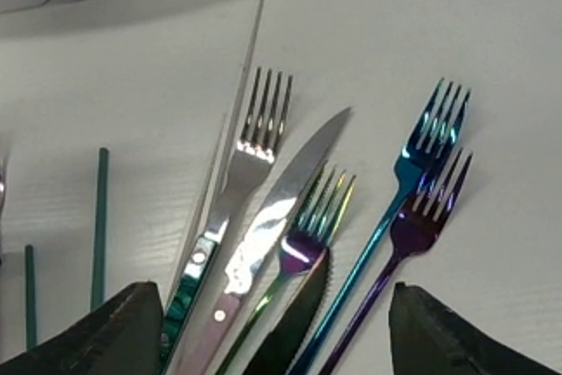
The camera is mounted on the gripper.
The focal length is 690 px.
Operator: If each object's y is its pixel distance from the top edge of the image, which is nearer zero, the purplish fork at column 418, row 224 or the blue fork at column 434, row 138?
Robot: the blue fork
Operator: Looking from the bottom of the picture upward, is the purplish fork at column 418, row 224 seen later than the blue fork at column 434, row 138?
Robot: no
